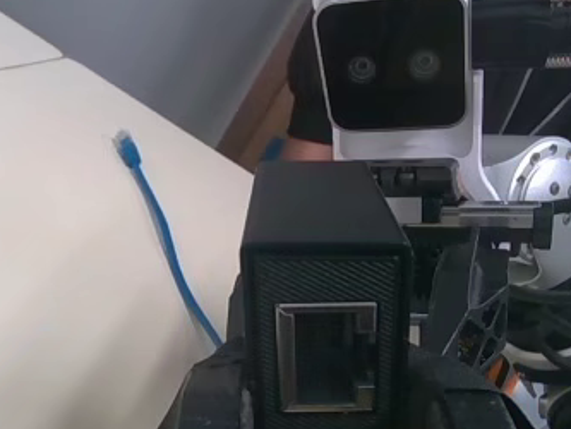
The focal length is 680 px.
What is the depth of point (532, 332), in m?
0.316
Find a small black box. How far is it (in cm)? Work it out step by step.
Position in the image: (326, 392)
Edges: (251, 392), (405, 392)
Size in pixels = 405 − 251 = 154 px
Actual size ≈ 1.9 cm
Depth = focal length × actual size ÷ size in pixels = 680 × 1.9 ÷ 154 = 8.4 cm
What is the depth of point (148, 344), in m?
0.357
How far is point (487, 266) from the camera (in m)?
0.167
